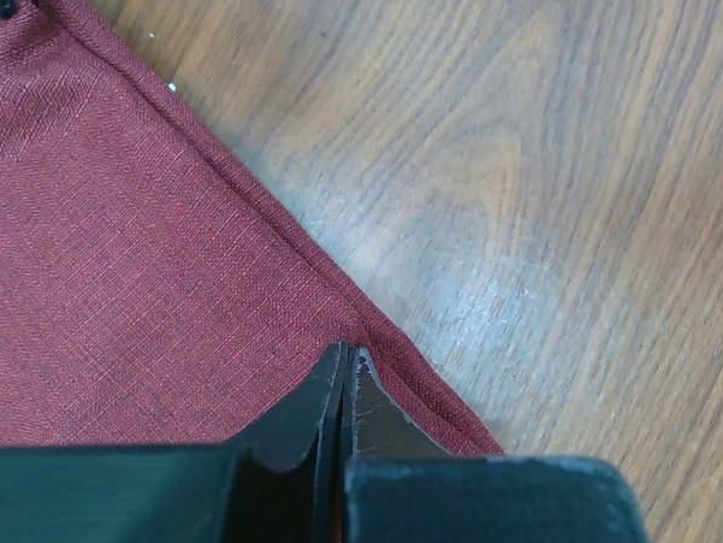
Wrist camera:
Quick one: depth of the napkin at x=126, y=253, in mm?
Estimated at 166 mm.
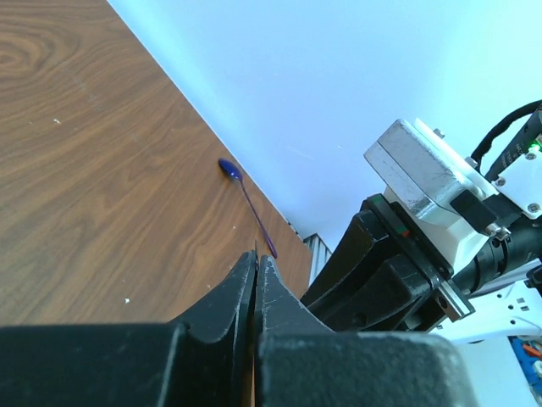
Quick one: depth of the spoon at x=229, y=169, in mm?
Estimated at 603 mm.
